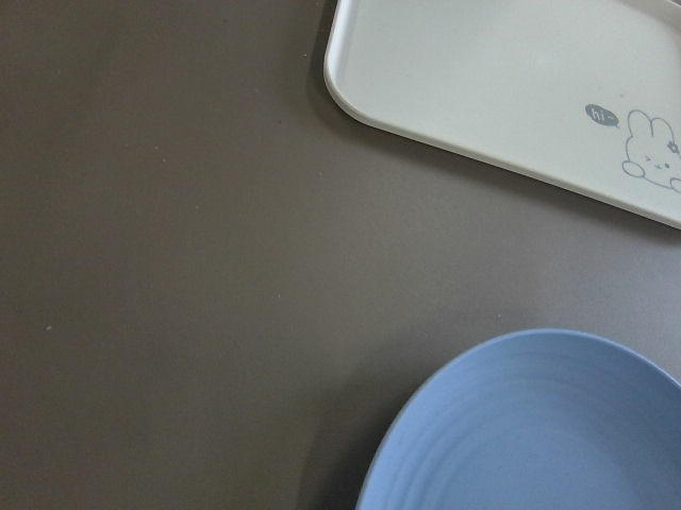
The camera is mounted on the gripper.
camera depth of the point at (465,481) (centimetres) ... 23
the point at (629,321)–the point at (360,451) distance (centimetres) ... 19
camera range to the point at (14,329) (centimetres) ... 21
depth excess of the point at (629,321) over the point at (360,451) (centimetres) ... 7
